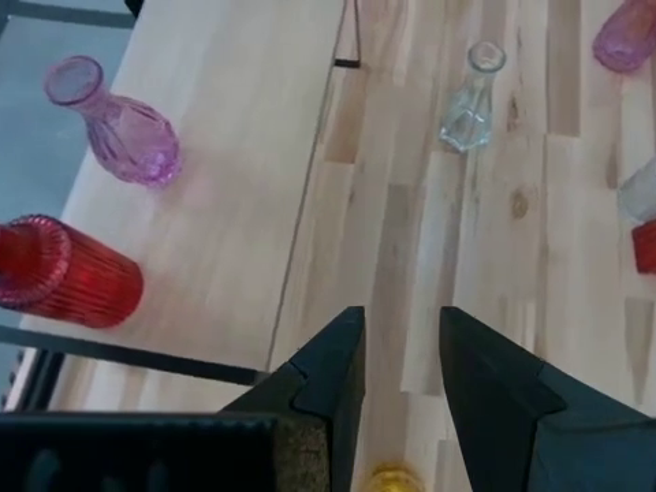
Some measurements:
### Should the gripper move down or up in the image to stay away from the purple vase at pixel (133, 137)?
Down

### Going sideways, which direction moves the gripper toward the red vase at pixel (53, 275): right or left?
Left

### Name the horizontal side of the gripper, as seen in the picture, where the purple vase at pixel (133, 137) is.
Left

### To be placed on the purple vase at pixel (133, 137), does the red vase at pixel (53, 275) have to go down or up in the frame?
Up

